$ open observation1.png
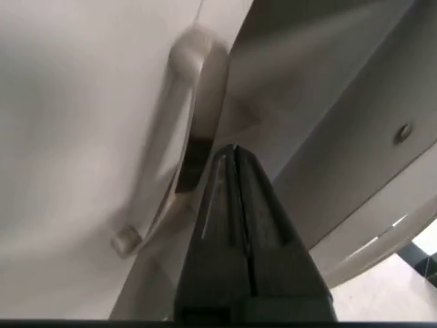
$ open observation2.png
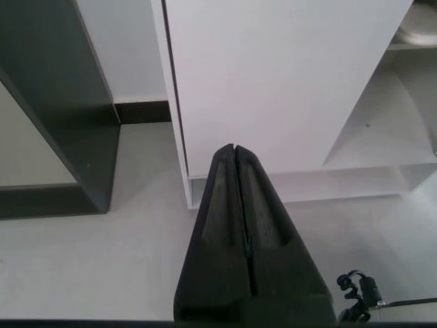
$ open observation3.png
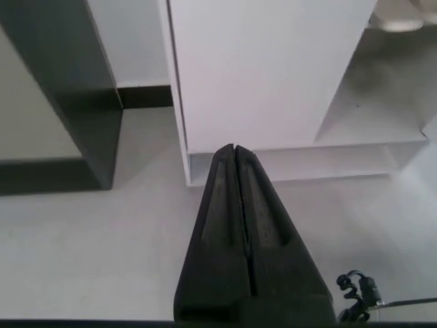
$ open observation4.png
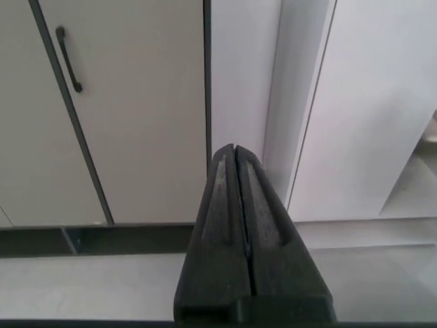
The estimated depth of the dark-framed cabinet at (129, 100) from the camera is 53cm.
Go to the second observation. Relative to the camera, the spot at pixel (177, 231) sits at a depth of 64cm.
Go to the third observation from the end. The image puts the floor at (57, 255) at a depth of 60cm.
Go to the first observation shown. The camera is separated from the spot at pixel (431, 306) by 122cm.
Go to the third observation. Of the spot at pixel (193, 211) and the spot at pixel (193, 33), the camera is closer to the spot at pixel (193, 33).
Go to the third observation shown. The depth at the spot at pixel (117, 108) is 77cm.
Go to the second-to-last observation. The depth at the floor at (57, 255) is 60cm.
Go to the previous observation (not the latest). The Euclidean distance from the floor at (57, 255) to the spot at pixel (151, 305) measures 23cm.
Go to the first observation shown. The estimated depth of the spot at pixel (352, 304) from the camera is 111cm.
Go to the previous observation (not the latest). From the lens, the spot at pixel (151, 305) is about 55cm away.
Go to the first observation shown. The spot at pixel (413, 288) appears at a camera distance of 127cm.
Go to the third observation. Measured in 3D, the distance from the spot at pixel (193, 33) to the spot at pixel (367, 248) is 54cm.
